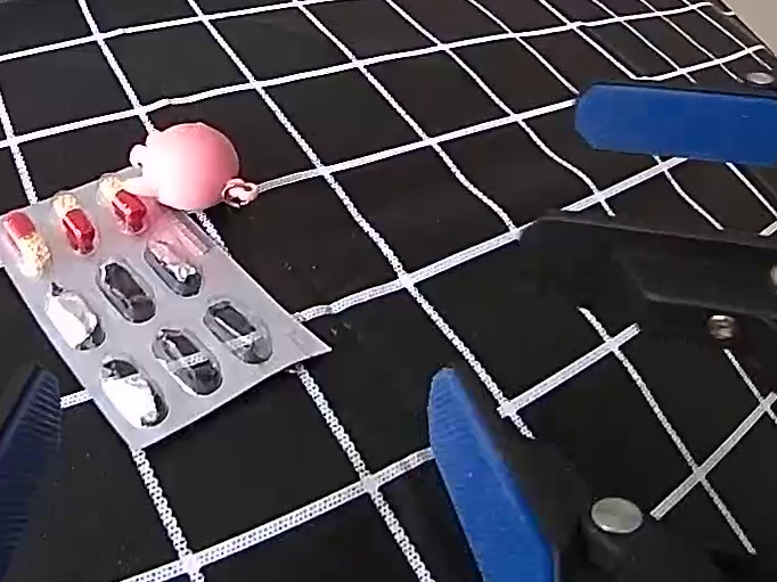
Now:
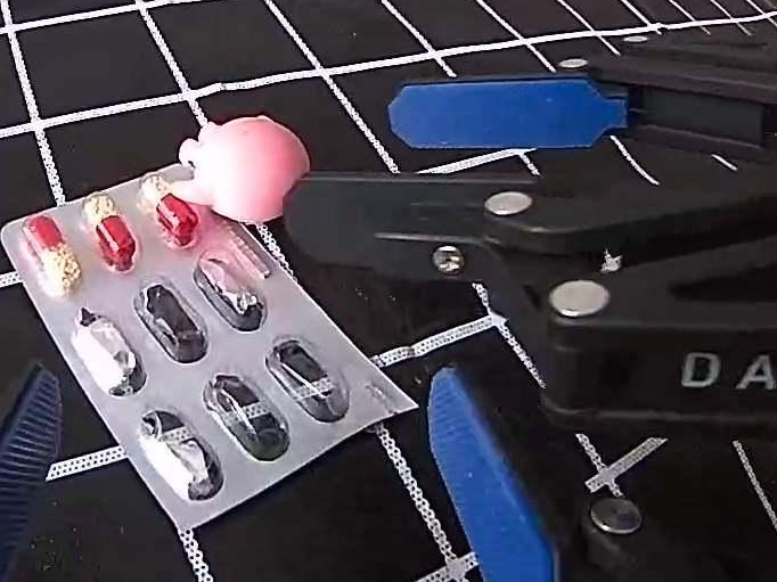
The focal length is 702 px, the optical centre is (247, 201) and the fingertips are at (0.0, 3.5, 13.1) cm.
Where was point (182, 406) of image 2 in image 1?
[135, 355]
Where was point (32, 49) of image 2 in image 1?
[6, 77]
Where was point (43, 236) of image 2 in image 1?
[19, 228]
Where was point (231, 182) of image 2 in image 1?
[174, 179]
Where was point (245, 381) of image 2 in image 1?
[186, 334]
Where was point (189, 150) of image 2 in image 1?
[138, 154]
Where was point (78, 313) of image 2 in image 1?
[49, 287]
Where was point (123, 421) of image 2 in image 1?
[87, 369]
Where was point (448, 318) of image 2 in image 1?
[361, 282]
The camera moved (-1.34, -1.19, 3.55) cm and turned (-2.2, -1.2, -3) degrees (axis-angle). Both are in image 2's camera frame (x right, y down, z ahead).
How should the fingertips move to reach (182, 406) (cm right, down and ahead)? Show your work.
Match in image 1: (135, 355)
Lens distortion: small
Without the rotation = (135, 355) rotated by (2.2, 1.2, 3) degrees = (144, 321)
Disparity in y = 321 − 406 = -85 px
Pixels from centre = 321 − 201 = 120 px
Depth = (focal length × move down − pixels from centre × move ahead) / disparity = (702 × (-1.19) − 120 × 3.55) / (-85) = (-835.38 − 426) / (-85) = -1261.38 / (-85) = 14.8 cm
Right of the camera ≈ -1.4 cm
Down from the camera ≈ 4.5 cm
From the fingertips = (right, down, depth) − fingertips = (-1.4, 4.5, 14.8) − (0.0, 3.5, 13.1) = (-1.4, 1.0, 1.7) cm
Between the fingers? maybe
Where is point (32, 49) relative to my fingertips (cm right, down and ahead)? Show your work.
Match in image 1: (6, 77)
Lens distortion: too large to triangulate
Depth ≈ 22.0 cm
Right of the camera ≈ -7.1 cm
Down from the camera ≈ -5.0 cm
From the fingertips = (right, down, depth) − fingertips = (-7.1, -5.0, 22.0) − (0.0, 3.5, 13.1) = (-7.1, -8.5, 8.9) cm
Between the fingers? no
